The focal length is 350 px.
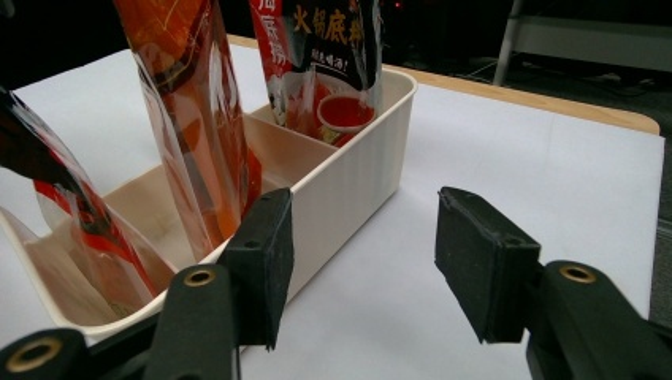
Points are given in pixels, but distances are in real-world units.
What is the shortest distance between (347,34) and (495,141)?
8.06 inches

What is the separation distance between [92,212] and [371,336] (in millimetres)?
156

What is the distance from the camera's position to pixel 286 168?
0.285 m

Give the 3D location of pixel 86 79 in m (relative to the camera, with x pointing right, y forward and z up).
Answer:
(-0.387, 0.532, 0.171)

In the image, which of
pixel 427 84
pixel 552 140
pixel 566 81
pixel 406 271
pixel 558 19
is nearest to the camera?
pixel 406 271

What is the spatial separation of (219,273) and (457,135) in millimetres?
321

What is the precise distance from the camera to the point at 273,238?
74 millimetres

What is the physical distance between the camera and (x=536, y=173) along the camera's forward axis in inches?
11.60

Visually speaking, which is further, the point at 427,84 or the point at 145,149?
the point at 427,84

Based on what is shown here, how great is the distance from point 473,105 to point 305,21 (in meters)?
0.237

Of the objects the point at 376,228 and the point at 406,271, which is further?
the point at 376,228

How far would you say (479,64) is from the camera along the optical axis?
194.9 centimetres

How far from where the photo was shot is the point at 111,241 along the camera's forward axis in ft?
0.404

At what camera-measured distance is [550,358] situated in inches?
2.57

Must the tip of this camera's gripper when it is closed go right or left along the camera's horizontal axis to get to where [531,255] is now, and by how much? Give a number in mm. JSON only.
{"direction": "right", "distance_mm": 31}

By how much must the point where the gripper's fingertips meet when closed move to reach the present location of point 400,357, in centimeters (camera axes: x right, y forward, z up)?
(2.7, 7.9, -8.7)

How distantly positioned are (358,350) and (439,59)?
188.1cm

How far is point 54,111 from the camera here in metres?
0.455

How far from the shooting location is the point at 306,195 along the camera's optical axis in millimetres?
172

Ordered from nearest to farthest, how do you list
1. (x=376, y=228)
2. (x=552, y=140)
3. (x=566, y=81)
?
(x=376, y=228) → (x=552, y=140) → (x=566, y=81)

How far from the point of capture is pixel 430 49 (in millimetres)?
1847

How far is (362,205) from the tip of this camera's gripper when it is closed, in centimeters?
12.5

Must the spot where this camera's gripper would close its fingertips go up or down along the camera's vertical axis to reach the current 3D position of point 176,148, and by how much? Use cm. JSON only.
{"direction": "up", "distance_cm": 1.8}

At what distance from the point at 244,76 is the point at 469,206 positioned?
0.469 m

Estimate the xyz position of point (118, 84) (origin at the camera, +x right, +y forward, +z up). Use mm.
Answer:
(-324, 509, 157)

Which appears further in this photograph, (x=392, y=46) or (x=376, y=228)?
(x=392, y=46)

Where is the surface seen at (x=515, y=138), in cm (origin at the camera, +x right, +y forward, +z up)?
(17.5, 33.3, 5.0)
